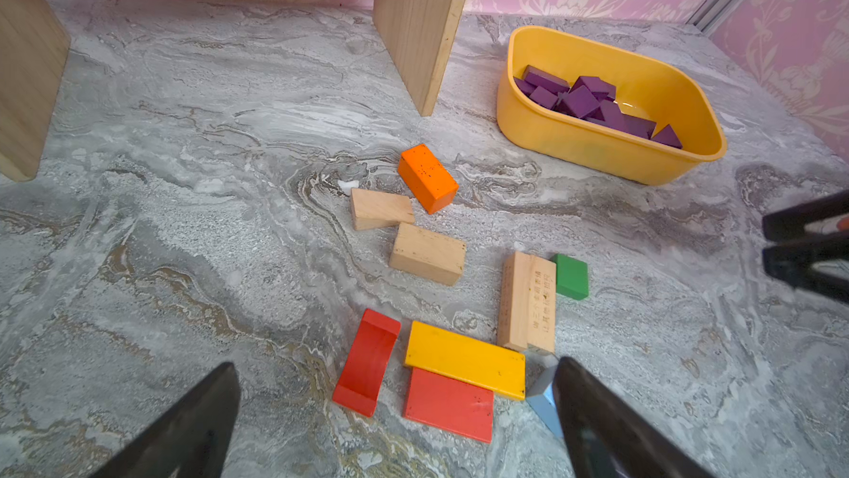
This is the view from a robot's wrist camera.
The gap from the gripper tips to the purple cube at pixel column 536, row 76 is around 43.3 centimetres.
From the fingertips, the distance to the purple brick at pixel column 602, row 88 comes to 42.8 centimetres.
With respect to the fingers, the light-blue cube at pixel column 539, row 396 is located on the right.
To point straight at the light-blue cube at pixel column 539, row 396, the robot's hand shifts in its camera picture down.
The remaining forward travel before the fingers are even with the light-blue cube at pixel column 539, row 396 is 7.9 centimetres.
